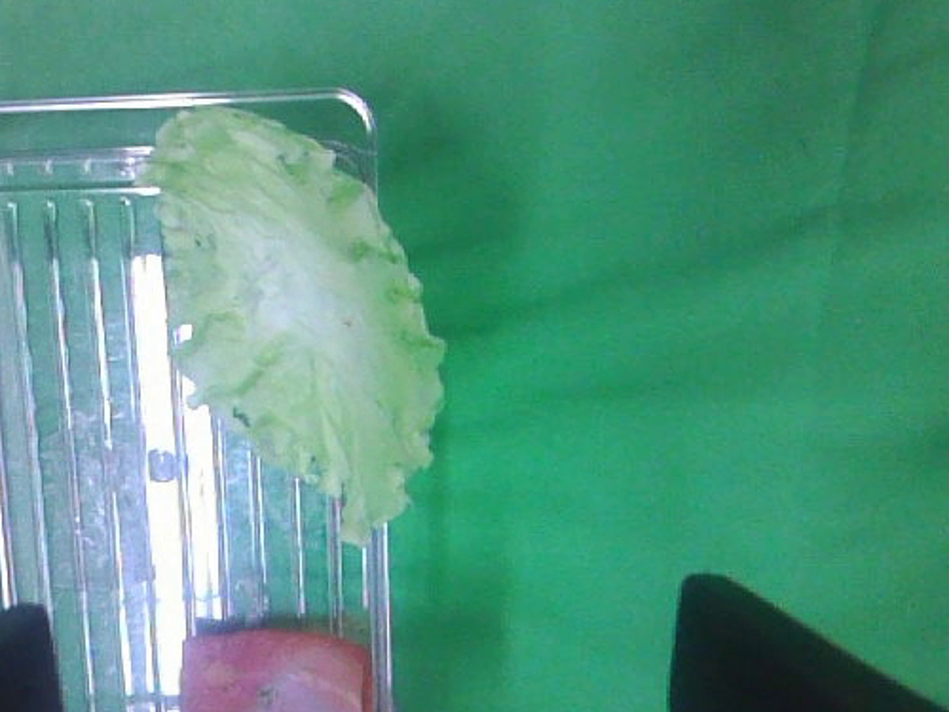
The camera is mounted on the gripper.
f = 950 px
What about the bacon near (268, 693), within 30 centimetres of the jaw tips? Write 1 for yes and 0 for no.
1
